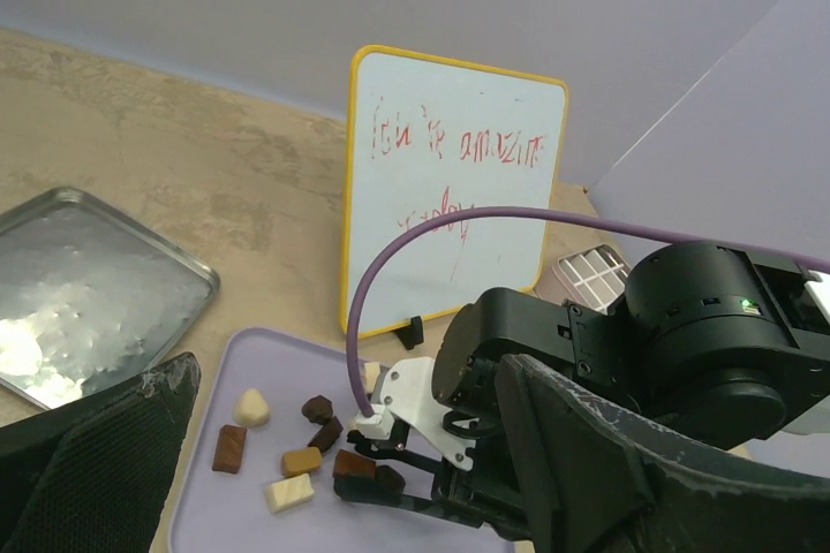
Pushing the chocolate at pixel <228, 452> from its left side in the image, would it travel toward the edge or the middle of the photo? the middle
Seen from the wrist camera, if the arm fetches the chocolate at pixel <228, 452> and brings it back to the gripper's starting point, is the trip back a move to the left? no
